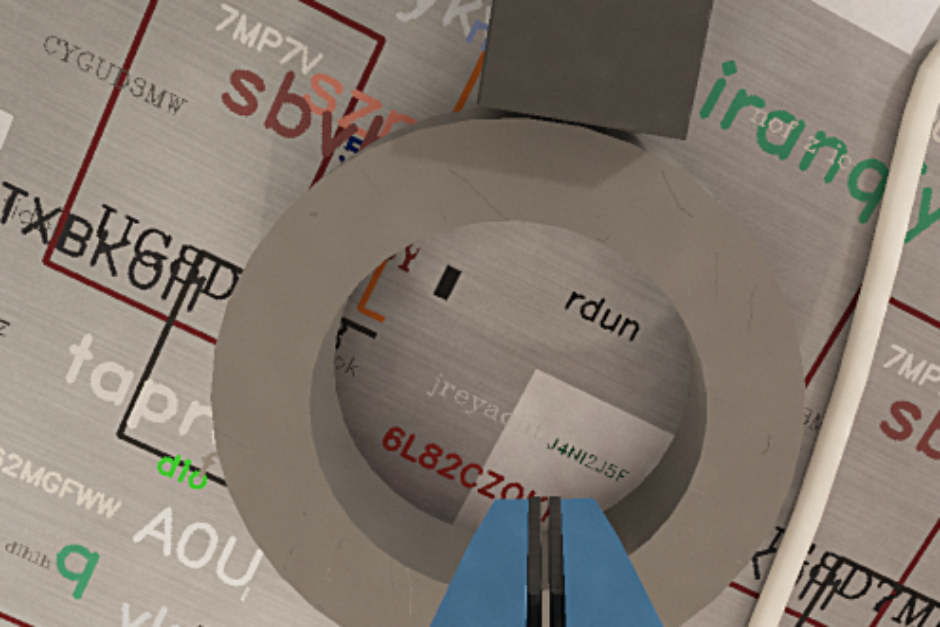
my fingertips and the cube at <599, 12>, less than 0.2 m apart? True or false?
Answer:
True
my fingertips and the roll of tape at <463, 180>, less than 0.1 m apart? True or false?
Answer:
True
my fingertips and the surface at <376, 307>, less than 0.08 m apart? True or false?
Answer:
False
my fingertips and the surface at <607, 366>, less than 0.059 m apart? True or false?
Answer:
False
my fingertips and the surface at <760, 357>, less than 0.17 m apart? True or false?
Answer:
True
